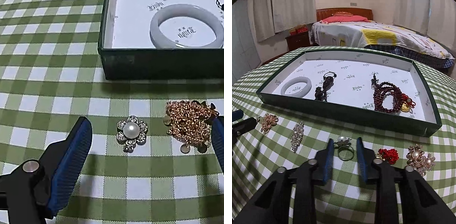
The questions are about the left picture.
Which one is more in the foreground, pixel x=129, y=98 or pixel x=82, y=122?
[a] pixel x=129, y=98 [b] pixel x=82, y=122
b
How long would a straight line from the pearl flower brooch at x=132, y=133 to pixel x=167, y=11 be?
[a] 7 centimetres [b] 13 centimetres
b
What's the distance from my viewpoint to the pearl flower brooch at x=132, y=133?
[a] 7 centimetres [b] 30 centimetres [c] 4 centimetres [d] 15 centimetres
d
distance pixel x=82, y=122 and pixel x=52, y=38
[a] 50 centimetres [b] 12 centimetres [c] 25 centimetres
b
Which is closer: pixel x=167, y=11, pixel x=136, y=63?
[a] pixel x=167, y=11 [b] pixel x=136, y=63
b
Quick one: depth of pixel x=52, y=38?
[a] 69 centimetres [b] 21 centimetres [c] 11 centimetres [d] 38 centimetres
b
